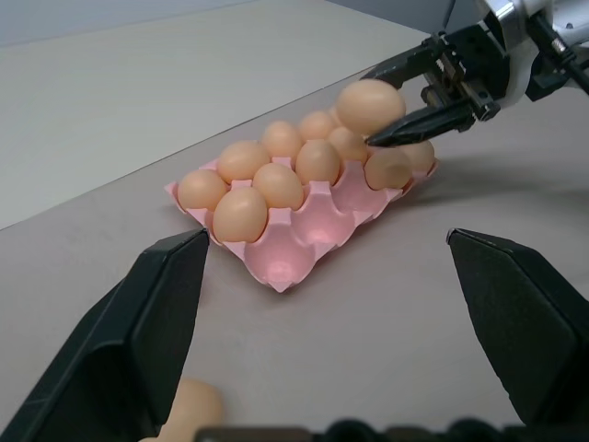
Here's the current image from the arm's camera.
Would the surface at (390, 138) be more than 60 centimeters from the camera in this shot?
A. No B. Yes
A
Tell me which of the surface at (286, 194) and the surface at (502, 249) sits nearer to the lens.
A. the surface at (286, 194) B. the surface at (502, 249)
B
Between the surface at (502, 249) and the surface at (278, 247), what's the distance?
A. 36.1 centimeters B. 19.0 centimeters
B
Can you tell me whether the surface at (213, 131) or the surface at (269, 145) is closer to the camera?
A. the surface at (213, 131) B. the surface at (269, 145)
B
